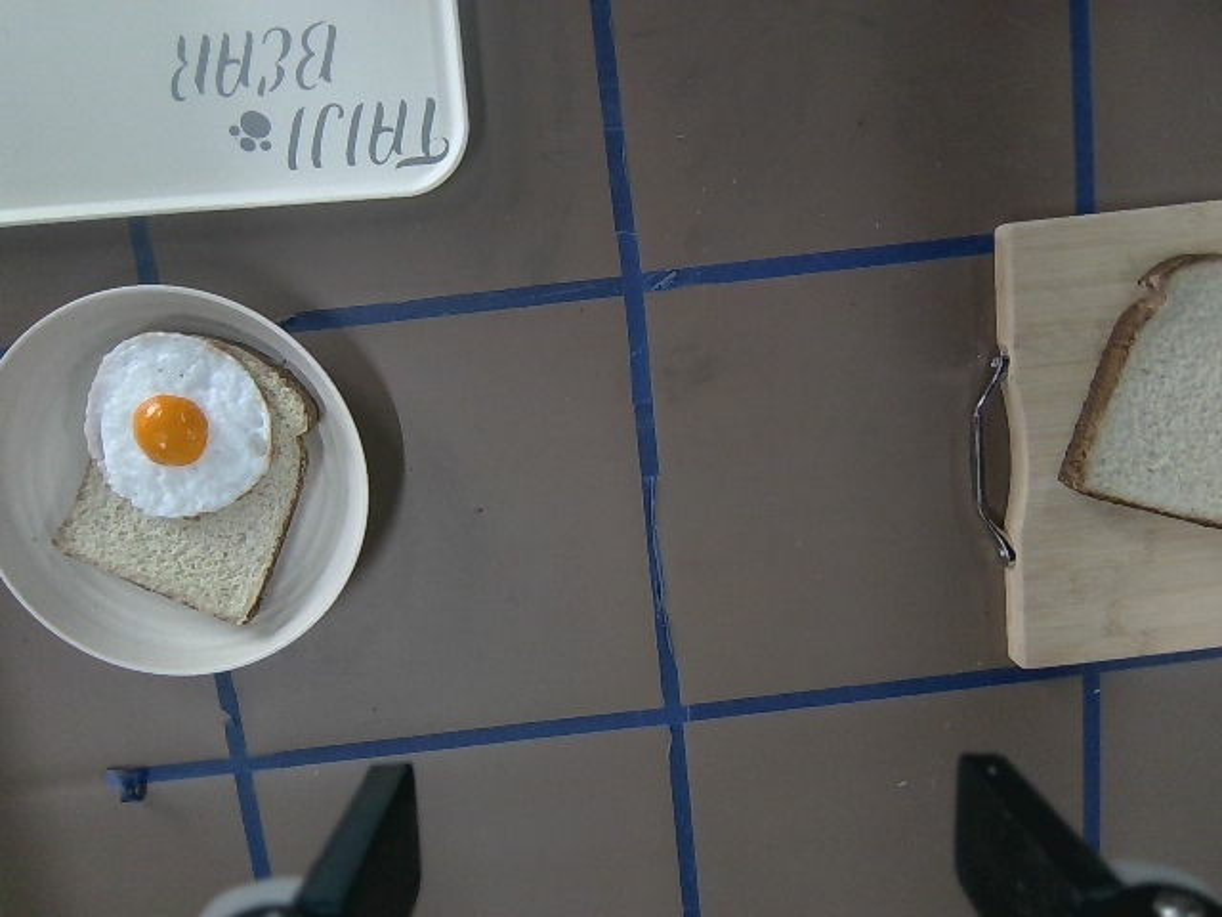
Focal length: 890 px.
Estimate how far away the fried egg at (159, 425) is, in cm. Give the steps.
Actual size ≈ 9.2 cm
Opposite edges: (84, 425), (270, 425)
Size in the image = 270 − 84 = 186 px
Distance from the camera = focal length × actual size ÷ size in the image = 890 × 9.2 ÷ 186 = 44.0 cm
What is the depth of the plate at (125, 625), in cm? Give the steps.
Actual size ≈ 19.8 cm
Opposite edges: (184, 289), (184, 675)
Size in the image = 675 − 289 = 386 px
Distance from the camera = focal length × actual size ÷ size in the image = 890 × 19.8 ÷ 386 = 45.7 cm
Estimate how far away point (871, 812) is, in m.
0.51
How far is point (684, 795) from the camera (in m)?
0.50
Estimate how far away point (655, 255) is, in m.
0.45
